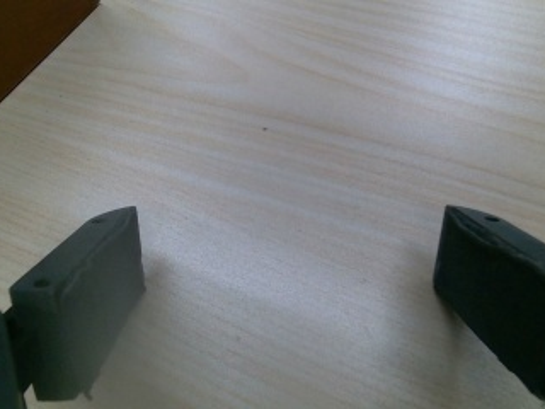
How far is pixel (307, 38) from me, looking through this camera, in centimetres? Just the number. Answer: 15.6
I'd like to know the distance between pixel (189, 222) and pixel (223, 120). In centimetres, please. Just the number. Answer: 4.2
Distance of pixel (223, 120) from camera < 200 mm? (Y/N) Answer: Y
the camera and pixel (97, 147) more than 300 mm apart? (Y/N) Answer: N
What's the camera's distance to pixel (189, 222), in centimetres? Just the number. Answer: 11.4
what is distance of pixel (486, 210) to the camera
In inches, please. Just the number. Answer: 4.7
